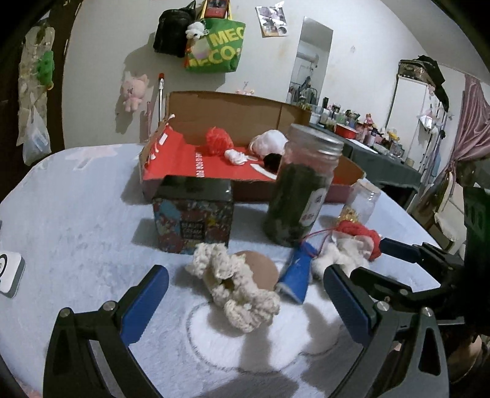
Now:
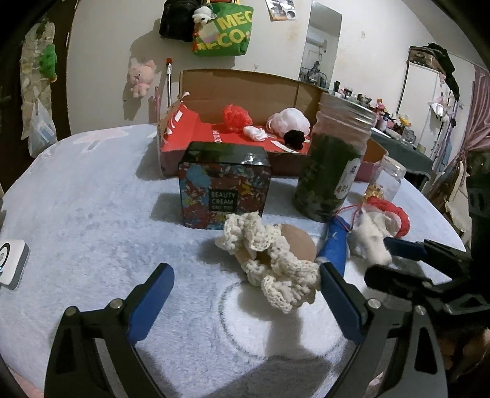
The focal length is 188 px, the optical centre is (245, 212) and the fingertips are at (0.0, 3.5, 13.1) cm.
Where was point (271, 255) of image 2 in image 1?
[234, 282]
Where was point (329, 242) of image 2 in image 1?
[292, 268]
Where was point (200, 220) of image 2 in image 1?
[174, 246]
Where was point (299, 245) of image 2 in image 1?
[262, 272]
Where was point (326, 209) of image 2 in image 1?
[295, 235]
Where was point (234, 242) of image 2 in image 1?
[202, 268]
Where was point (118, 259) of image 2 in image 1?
[103, 277]
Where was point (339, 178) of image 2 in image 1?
[304, 208]
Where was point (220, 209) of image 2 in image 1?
[191, 237]
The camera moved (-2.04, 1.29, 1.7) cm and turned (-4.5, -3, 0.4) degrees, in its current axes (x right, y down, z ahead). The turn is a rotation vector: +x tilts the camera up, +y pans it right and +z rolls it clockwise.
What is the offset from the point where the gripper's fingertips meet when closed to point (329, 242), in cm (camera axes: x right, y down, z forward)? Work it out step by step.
In image 1: (292, 268)
Lens distortion: too large to triangulate
Estimated depth ≈ 14.8 cm
Right of the camera ≈ 7.2 cm
Down from the camera ≈ 2.6 cm
Offset = (right, down, depth) - fingertips = (7.2, 2.6, 14.8) - (0.0, 3.5, 13.1) = (7.2, -0.9, 1.7) cm
Is that point where the fingertips would close? no
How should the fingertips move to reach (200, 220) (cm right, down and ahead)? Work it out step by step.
In image 1: (174, 246)
Lens distortion: too large to triangulate
Estimated depth ≈ 15.8 cm
Right of the camera = (x - centre x) · depth / focal length = (200 - 245) · 15.8 / 188 = -3.8 cm
Down from the camera = (y - centre y) · depth / focal length = (220 - 212) · 15.8 / 188 = 0.7 cm
Offset = (right, down, depth) - fingertips = (-3.8, 0.7, 15.8) - (0.0, 3.5, 13.1) = (-3.8, -2.8, 2.7) cm
Is that point where the fingertips would close? no
